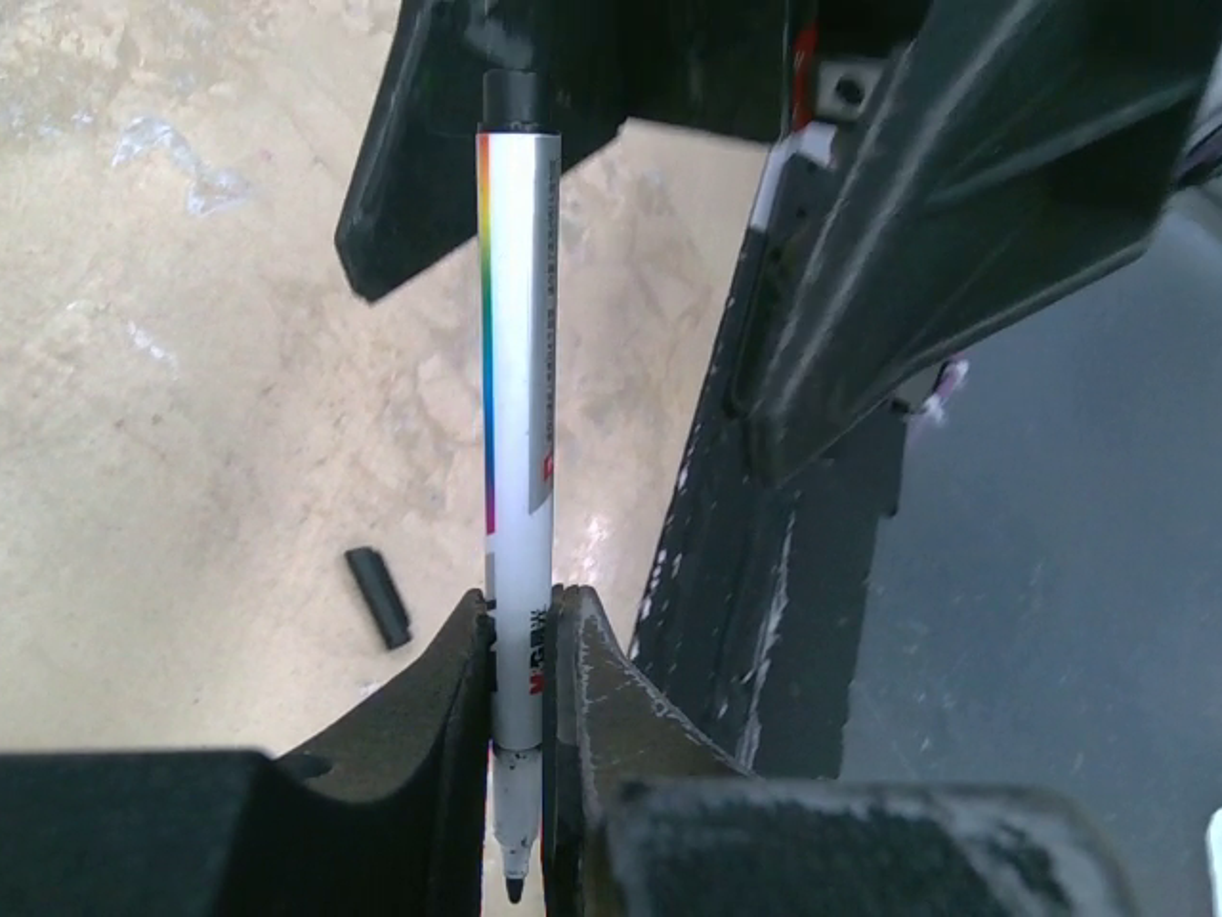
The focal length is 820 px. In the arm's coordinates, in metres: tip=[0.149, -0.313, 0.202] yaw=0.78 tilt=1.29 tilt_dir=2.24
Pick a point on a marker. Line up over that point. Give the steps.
Marker: pixel (514, 383)
Going straight down, the gripper lands at: (379, 723)
Offset right in the image: about -0.017 m (measured in the arm's xy plane; from this camera angle, the point appears right of the landing spot)
Offset up in the image: about 0.018 m
Image right, in the arm's axes = (cos(yaw), sin(yaw)) = (cos(0.78), sin(0.78)) = (0.711, 0.703)
Image up, in the arm's axes = (-sin(yaw), cos(yaw)) = (-0.703, 0.711)
Move = offset right * image right + offset up * image up = -0.017 * (0.711, 0.703) + 0.018 * (-0.703, 0.711) = (-0.025, 0.001) m
Target = tip + move = (0.149, -0.313) + (-0.025, 0.001) = (0.124, -0.312) m
Length of the move = sqrt((-0.025)^2 + 0.001^2) = 0.025 m
Already lined up (within 0.02 m)? 0.025 >= 0.02, so no
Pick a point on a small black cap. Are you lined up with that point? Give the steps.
Small black cap: pixel (377, 595)
Going straight down, the gripper lands at: (379, 723)
Offset right in the image: about -0.007 m
Offset up in the image: about 0.047 m
Image right, in the arm's axes = (cos(yaw), sin(yaw)) = (cos(0.78), sin(0.78)) = (0.711, 0.703)
Image up, in the arm's axes = (-sin(yaw), cos(yaw)) = (-0.703, 0.711)
Move = offset right * image right + offset up * image up = -0.007 * (0.711, 0.703) + 0.047 * (-0.703, 0.711) = (-0.038, 0.028) m
Target = tip + move = (0.149, -0.313) + (-0.038, 0.028) = (0.111, -0.285) m
Length of the move = sqrt((-0.038)^2 + 0.028^2) = 0.047 m
Lined up (within 0.02 m)? 0.047 >= 0.02, so no
